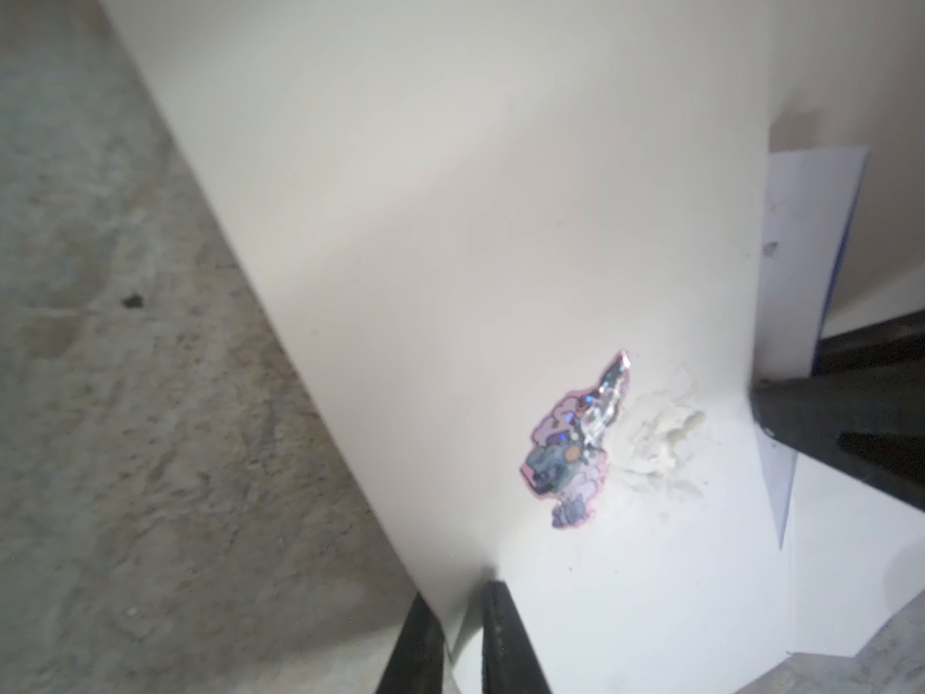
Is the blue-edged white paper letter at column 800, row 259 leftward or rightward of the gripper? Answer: right
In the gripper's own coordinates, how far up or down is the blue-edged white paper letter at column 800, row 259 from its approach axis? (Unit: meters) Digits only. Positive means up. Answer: 0.066
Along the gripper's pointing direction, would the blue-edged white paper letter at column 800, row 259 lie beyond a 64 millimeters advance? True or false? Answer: False
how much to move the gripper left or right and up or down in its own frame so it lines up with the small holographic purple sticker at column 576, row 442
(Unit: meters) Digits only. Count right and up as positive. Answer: (0.028, 0.031)
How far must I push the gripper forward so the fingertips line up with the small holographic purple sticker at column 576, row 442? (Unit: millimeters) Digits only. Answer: 13
